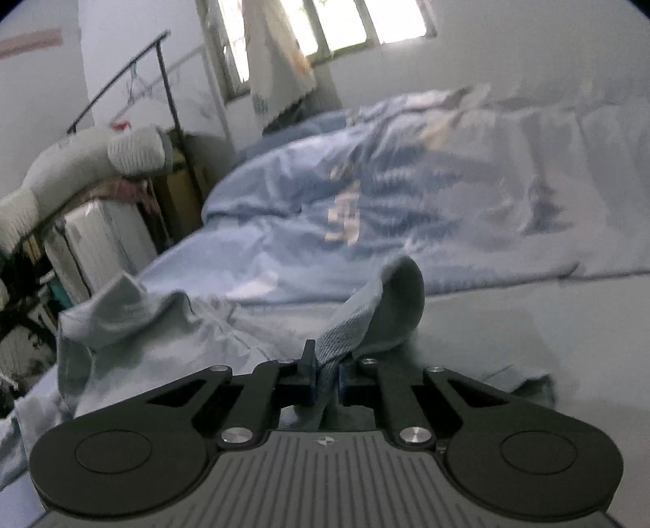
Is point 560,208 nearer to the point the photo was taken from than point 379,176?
Yes
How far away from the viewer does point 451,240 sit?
Approx. 17.1 in
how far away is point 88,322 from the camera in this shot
Approx. 9.6 in
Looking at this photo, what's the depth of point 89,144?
Approx. 30.0 in
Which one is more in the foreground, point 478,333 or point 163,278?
Point 478,333
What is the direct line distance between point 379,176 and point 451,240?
Approx. 9.6 in
